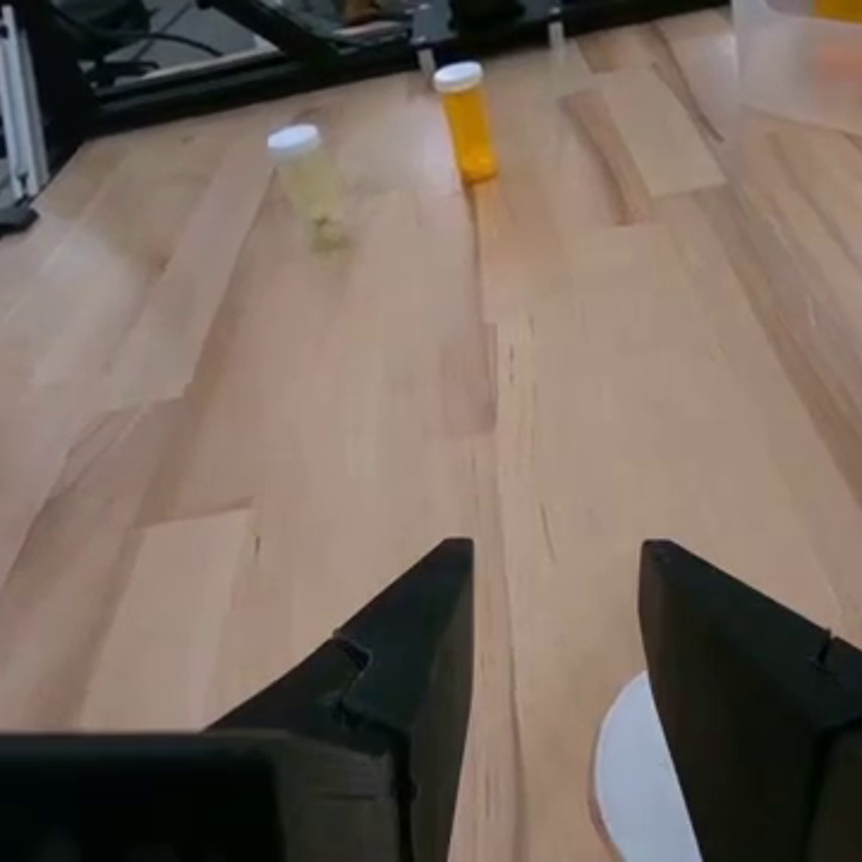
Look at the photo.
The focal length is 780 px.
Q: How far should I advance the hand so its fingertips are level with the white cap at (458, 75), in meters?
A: 0.366 m
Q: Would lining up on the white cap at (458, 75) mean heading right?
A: no
